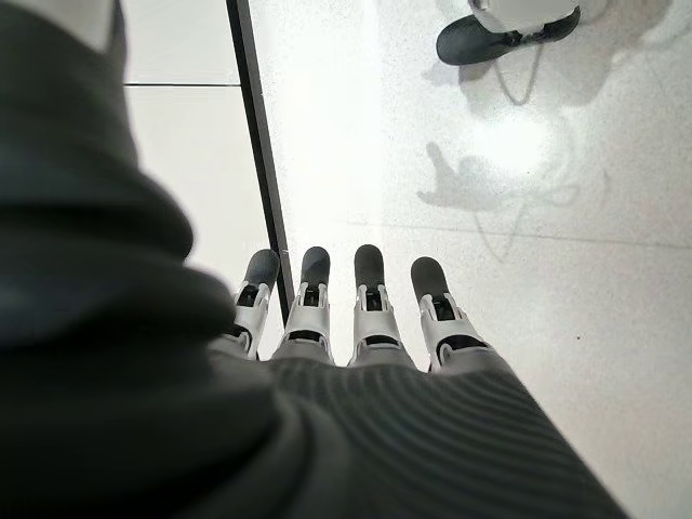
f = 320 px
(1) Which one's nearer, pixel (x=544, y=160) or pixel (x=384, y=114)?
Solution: pixel (x=544, y=160)
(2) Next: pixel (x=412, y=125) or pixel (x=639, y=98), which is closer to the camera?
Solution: pixel (x=639, y=98)
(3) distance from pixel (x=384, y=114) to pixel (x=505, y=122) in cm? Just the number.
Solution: 19.0
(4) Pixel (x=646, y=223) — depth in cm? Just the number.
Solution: 42.5
